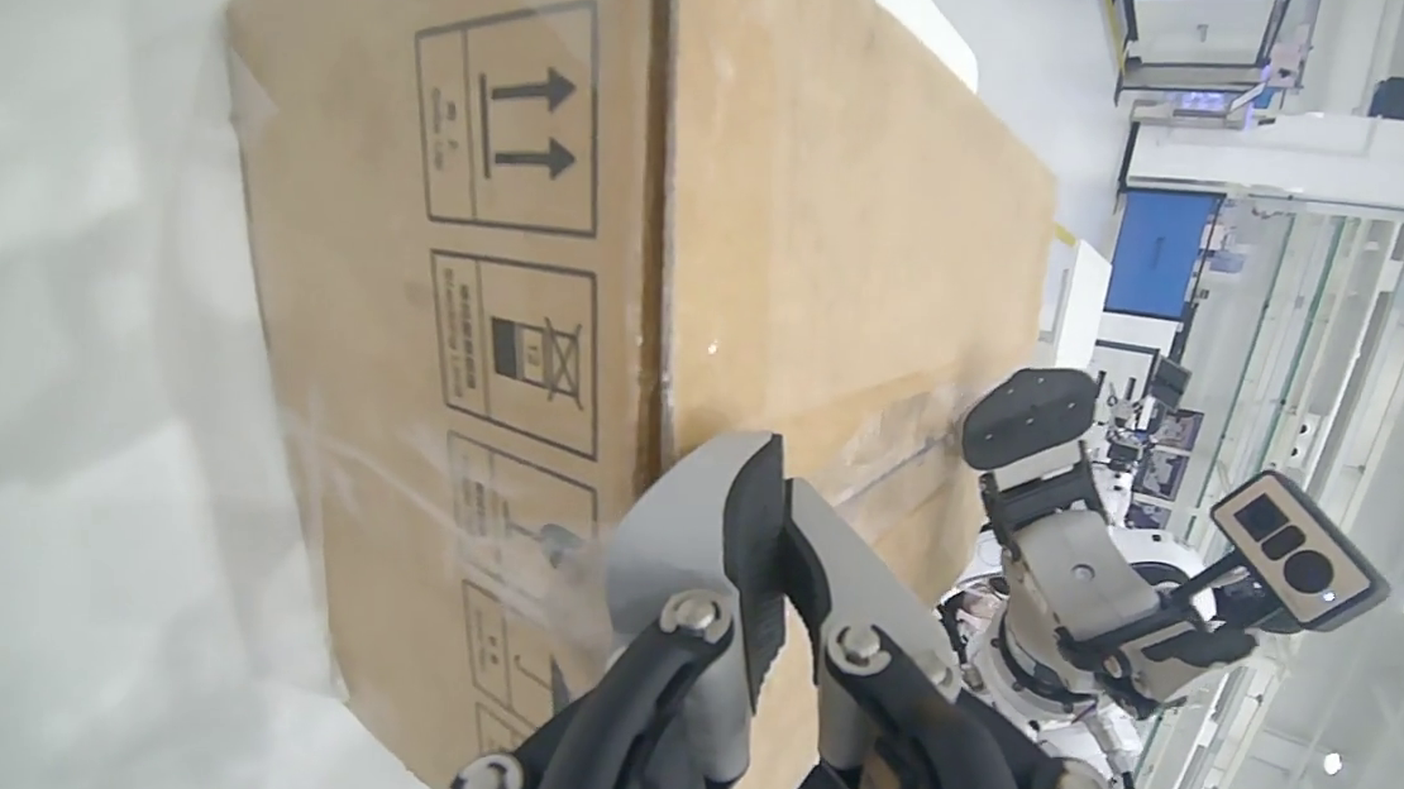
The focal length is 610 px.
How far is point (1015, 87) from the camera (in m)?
2.688
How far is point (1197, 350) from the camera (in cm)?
574.0
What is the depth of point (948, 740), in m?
0.071
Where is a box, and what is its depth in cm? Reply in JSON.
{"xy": [598, 180], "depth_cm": 9.2}
